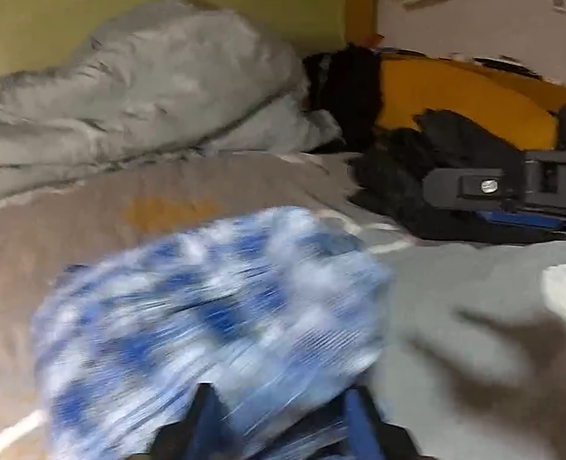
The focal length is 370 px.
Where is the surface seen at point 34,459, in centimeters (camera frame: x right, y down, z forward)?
(-15.2, 12.9, 15.1)

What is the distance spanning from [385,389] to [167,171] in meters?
0.554

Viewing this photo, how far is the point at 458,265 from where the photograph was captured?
13.91 inches

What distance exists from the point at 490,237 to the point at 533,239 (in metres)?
0.080

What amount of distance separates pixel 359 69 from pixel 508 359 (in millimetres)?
887

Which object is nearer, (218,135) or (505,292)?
(505,292)

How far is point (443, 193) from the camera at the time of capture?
0.524ft

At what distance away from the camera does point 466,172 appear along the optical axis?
14.8cm

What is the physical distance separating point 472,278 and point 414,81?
672 millimetres

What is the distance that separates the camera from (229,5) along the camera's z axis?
0.977m

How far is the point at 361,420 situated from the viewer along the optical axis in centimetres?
9.8

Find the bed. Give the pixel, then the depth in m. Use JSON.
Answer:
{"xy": [491, 282], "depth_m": 0.323}

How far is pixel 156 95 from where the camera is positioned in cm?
64.5

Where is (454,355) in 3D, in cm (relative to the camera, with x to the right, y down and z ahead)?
(12.7, 8.8, 23.9)

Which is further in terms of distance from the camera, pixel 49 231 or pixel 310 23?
pixel 310 23

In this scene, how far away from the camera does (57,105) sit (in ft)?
2.008

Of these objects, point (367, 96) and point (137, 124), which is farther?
point (367, 96)

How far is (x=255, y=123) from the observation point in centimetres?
72.4
